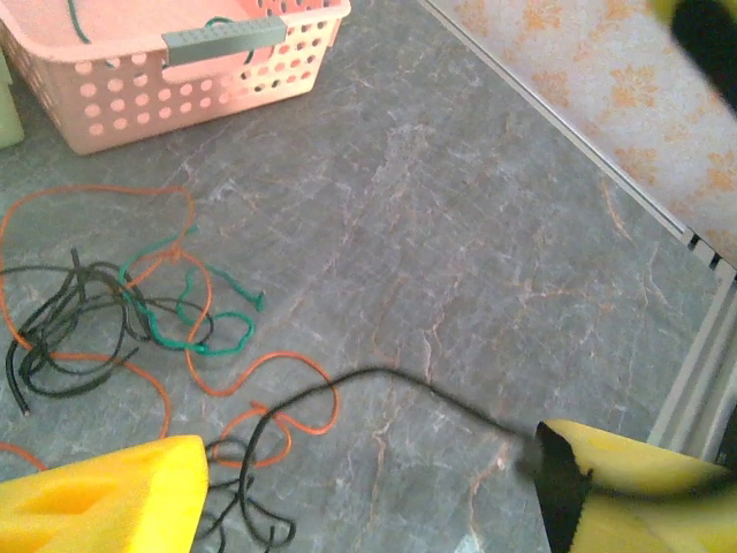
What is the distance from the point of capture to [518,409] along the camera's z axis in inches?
11.99

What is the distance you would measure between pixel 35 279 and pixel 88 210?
52 millimetres

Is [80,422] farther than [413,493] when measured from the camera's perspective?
No

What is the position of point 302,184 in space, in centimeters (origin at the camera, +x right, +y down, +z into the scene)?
(-4.5, -6.9, 33.8)

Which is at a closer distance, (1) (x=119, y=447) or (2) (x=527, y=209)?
(1) (x=119, y=447)

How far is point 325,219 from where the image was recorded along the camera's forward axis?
12.96 inches

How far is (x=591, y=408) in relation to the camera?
12.76 inches

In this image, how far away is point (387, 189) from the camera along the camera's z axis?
363 millimetres

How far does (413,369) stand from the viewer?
0.966 ft

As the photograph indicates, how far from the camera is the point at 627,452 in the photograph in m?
0.074

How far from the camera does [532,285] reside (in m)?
0.364

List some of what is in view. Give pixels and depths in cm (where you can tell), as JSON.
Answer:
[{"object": "cables", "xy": [127, 310]}, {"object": "worktop", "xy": [461, 230], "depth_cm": 36.7}]

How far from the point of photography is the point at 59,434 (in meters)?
0.217

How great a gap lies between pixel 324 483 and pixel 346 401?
0.047 meters

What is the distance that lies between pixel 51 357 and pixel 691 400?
44.4 centimetres

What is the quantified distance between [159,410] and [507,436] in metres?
0.210

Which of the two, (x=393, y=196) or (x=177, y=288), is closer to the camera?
(x=177, y=288)

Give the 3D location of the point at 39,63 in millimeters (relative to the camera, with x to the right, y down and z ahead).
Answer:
(-164, -109, 228)
